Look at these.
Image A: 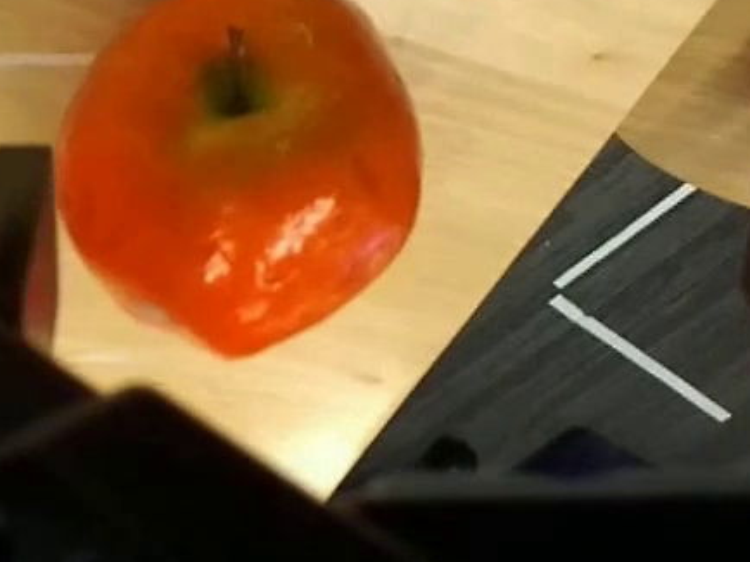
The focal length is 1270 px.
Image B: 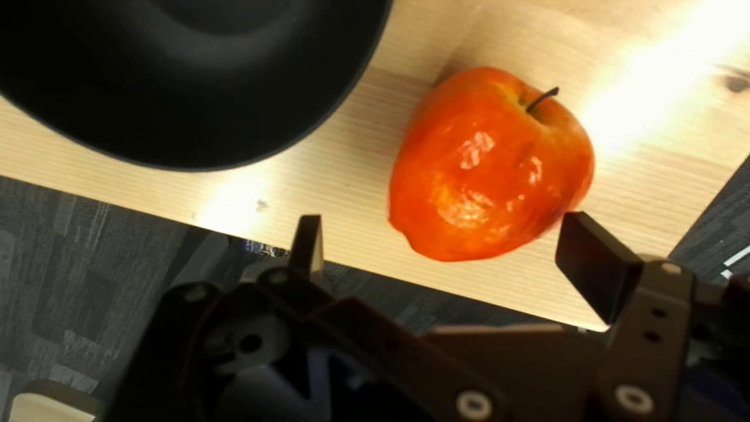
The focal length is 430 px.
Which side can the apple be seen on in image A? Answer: left
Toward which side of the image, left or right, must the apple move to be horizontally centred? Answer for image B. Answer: left
